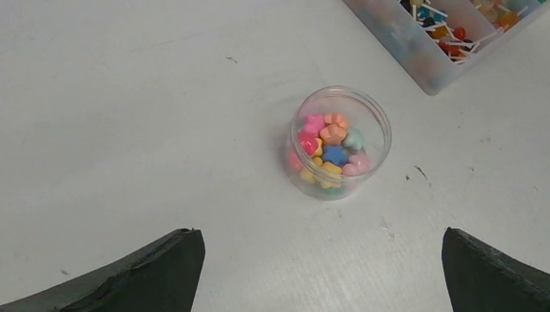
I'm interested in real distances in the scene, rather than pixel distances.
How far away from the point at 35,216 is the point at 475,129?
1.352 ft

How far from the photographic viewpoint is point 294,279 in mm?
346

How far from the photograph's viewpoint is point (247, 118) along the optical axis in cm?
39.8

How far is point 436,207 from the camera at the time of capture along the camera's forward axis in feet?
1.249

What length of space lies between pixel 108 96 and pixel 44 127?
0.189 ft

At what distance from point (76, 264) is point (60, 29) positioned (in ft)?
0.717

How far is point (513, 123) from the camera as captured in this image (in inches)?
16.70

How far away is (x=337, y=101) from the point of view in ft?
1.200

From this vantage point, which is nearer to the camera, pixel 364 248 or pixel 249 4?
pixel 364 248

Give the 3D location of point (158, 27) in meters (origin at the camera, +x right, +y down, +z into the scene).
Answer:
(-0.110, -0.123, 0.426)

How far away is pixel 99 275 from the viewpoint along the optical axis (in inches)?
4.00

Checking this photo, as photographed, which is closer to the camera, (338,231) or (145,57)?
(338,231)

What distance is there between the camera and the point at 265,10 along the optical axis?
445 millimetres

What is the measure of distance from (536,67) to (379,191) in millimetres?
255

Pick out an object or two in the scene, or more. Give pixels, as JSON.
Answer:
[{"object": "small clear round plastic jar", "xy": [338, 141]}]

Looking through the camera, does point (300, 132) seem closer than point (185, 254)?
No

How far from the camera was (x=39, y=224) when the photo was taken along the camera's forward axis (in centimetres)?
34.9

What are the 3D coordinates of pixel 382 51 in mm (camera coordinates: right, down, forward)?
(115, -111, 441)
